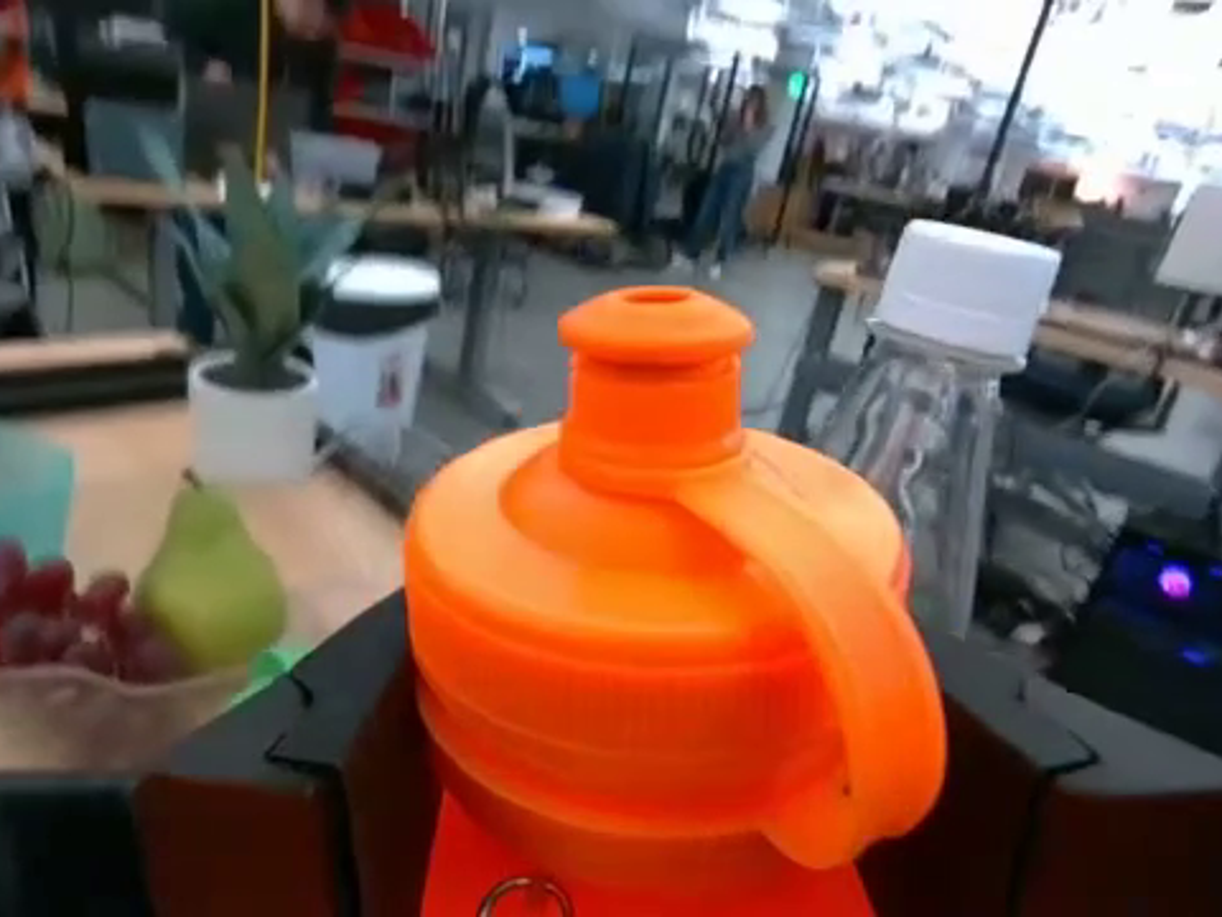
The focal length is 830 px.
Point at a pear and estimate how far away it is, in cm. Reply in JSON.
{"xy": [212, 597], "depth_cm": 39.3}
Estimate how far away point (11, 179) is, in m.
1.855
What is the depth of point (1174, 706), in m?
1.861
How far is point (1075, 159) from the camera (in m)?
3.851
